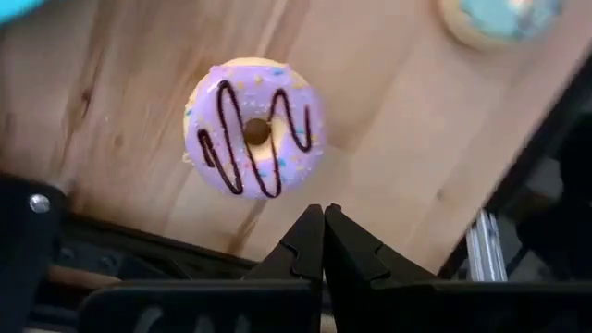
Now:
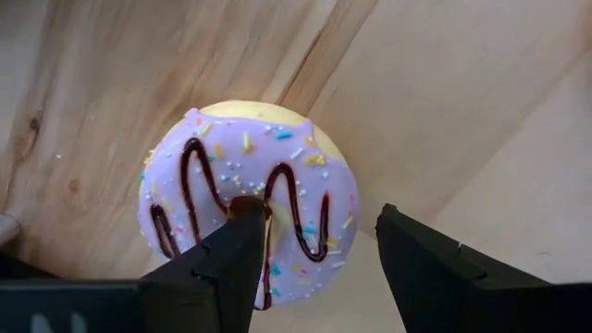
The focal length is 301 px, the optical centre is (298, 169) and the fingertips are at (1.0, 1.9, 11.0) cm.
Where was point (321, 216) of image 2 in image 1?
[305, 121]
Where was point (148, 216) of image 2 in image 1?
[196, 139]
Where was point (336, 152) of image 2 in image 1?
[305, 82]
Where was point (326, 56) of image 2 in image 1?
[289, 27]
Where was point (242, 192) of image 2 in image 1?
[256, 112]
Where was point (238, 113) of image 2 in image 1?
[248, 63]
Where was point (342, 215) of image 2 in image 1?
[317, 119]
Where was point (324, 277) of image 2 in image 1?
[311, 163]
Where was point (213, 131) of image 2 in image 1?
[235, 74]
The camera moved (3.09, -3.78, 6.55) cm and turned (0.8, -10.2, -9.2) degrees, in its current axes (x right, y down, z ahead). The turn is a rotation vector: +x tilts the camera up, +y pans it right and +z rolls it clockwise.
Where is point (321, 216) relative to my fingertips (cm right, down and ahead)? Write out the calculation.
In image 1: (305, 121)
Lens distortion: small
With the camera's turn undone = (305, 121) rotated by (-0.8, 10.2, 9.2) degrees = (367, 130)
Shift in y = 130 - 216 = -86 px
Pixels from centre = 130 - 169 = -39 px
Depth = (focal length * move down - pixels from centre * move ahead) / shift = (301 * (-3.78) - (-39) * 6.55) / (-86) = (-1137.78 - (-255.45)) / (-86) = -882.33 / (-86) = 10.3 cm
Right of the camera = (x - centre x) * depth / focal length = (321 - 298) * 10.3 / 301 = 0.8 cm
Down from the camera = (y - centre y) * depth / focal length = (216 - 169) * 10.3 / 301 = 1.6 cm
Offset = (right, down, depth) - fingertips = (0.8, 1.6, 10.3) - (1.0, 1.9, 11.0) = (-0.2, -0.3, -0.7) cm
If I closed now, would that point be between the fingertips? yes
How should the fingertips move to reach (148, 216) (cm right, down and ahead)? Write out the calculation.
In image 1: (196, 139)
Lens distortion: small
With the camera's turn undone = (196, 139) rotated by (-0.8, 10.2, 9.2) degrees = (258, 133)
Shift in x = 258 - 148 = 110 px
Pixels from centre = 258 - 298 = -40 px
Depth = (focal length * move right - pixels from centre * move ahead) / shift = (301 * 3.09 - (-40) * 6.55) / 110 = (930.09 - (-262)) / 110 = 1192.09 / 110 = 10.8 cm
Right of the camera = (x - centre x) * depth / focal length = (148 - 298) * 10.8 / 301 = -5.4 cm
Down from the camera = (y - centre y) * depth / focal length = (216 - 169) * 10.8 / 301 = 1.7 cm
Offset = (right, down, depth) - fingertips = (-5.4, 1.7, 10.8) - (1.0, 1.9, 11.0) = (-6.4, -0.2, -0.2) cm
If I closed now, would that point be between the fingertips? no
